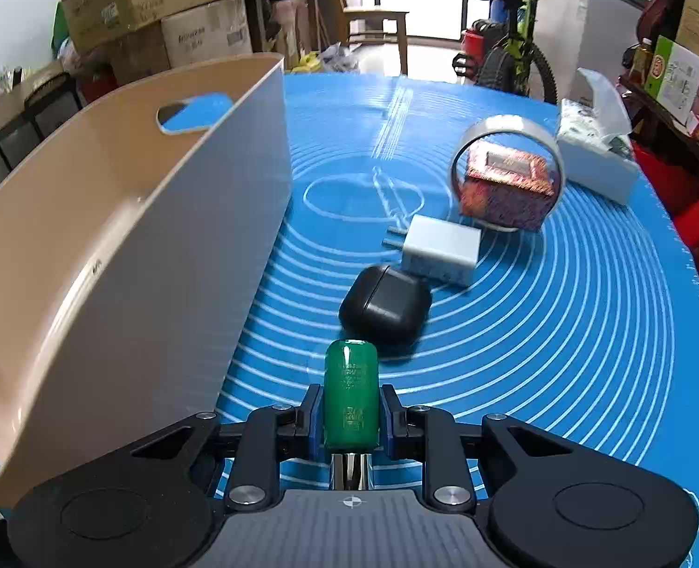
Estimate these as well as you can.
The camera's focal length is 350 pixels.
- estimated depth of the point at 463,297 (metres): 0.212
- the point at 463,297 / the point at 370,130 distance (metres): 0.238
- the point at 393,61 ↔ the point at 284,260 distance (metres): 2.280
